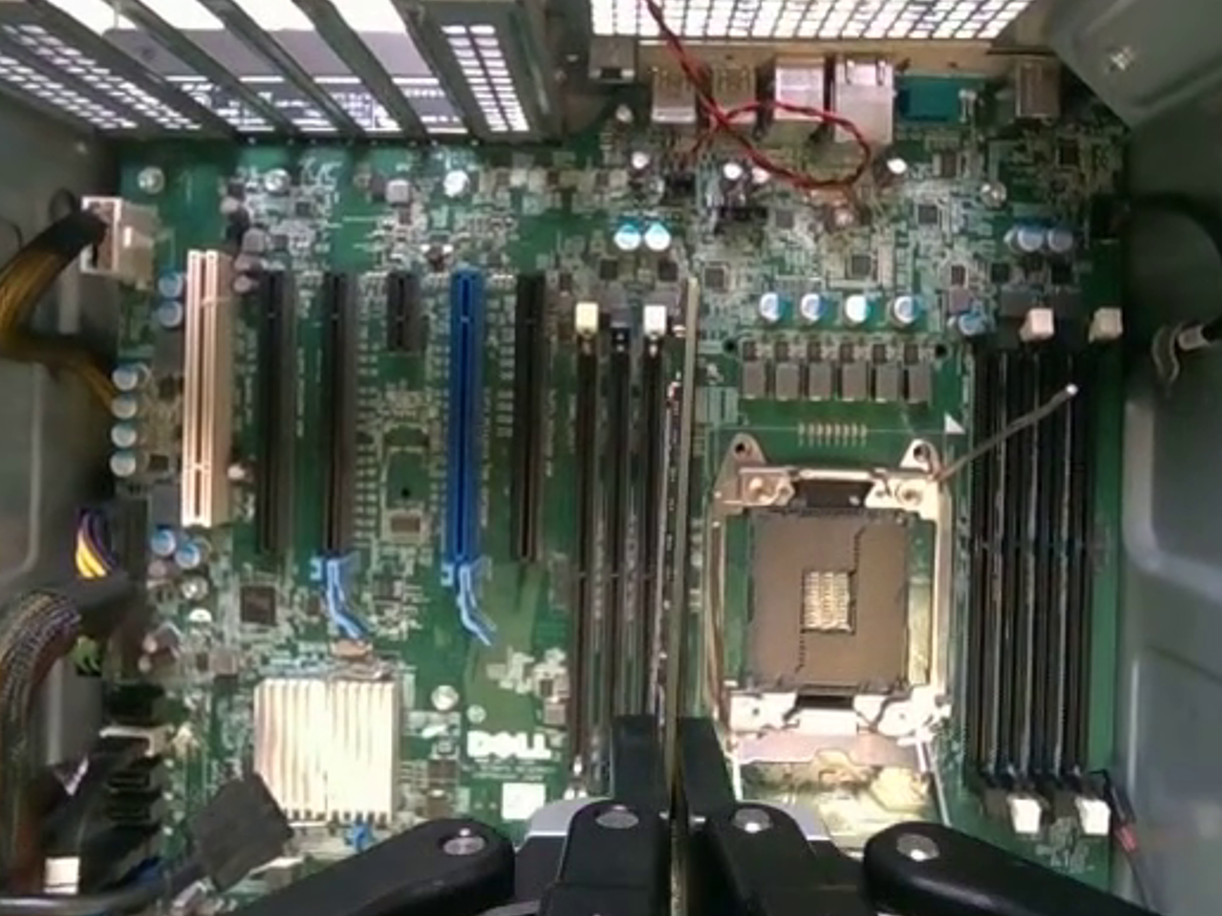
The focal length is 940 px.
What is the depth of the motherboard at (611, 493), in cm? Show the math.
Real size ≈ 31.0 cm
Edges: (145, 511), (1115, 475)
Size in the image = √((1115 − 145)² + (511 − 475)²) = 971 px
Depth = focal length × real size ÷ size in the image = 940 × 31.0 ÷ 971 = 30.0 cm
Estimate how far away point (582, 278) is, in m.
0.300
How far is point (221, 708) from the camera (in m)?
0.303
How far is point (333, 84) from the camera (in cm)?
25.1
